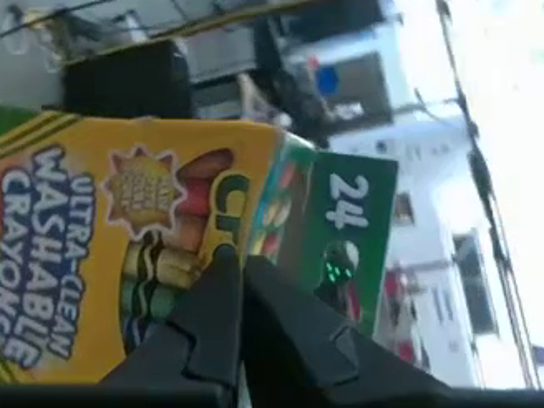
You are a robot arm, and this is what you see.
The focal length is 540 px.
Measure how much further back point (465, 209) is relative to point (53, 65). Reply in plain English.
Along the viewing axis, point (465, 209) lies beyond point (53, 65) by 120 cm.
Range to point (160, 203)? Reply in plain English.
In camera coordinates, point (160, 203) has a depth of 12 cm.
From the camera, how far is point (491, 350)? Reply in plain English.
The distance between the lens and point (491, 350) is 360 cm.
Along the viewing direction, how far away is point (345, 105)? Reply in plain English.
From the lens, point (345, 105) is about 367 cm away.
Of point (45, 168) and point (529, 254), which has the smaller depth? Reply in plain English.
Of the two, point (45, 168) and point (529, 254), the one nearest the camera is point (45, 168).
